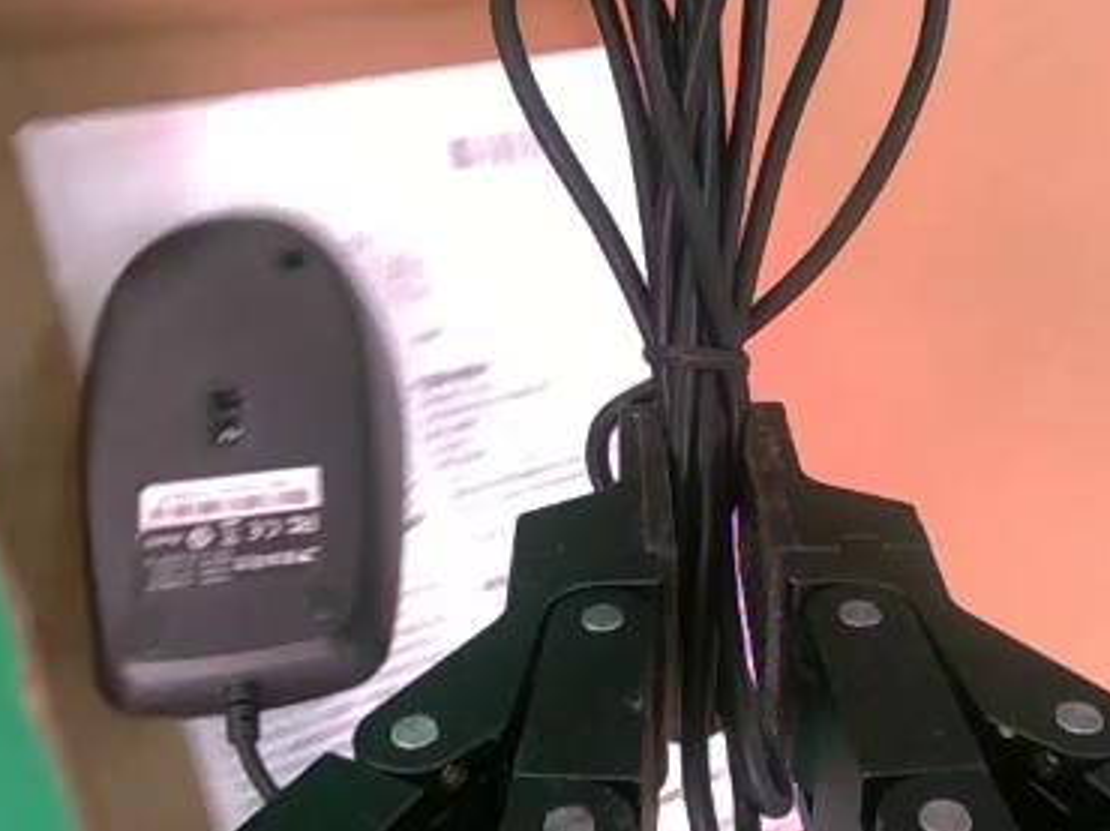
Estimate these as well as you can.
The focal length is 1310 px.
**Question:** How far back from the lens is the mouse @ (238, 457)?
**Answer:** Approximately 25.3 cm.

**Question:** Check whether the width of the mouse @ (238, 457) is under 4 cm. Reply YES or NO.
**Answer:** NO.

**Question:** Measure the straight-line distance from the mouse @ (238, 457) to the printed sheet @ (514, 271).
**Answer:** Approximately 9.4 cm.

